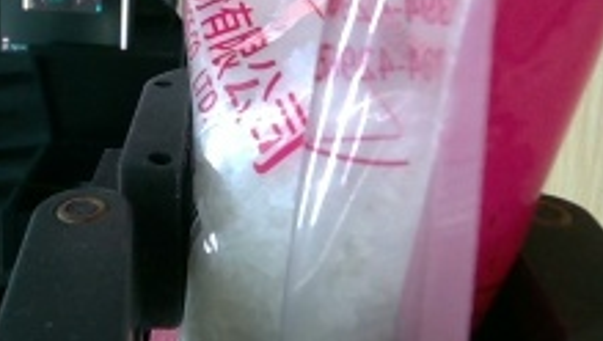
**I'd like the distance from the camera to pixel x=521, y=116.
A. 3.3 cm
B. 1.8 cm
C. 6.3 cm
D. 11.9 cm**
C

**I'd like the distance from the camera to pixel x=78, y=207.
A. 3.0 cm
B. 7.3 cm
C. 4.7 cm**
B

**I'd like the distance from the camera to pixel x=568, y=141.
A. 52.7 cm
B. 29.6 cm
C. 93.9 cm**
B

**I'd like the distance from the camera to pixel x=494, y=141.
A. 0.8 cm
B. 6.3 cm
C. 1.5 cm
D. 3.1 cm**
B

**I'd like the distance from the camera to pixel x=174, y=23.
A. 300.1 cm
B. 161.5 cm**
B

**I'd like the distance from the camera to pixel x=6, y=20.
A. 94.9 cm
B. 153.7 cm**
B

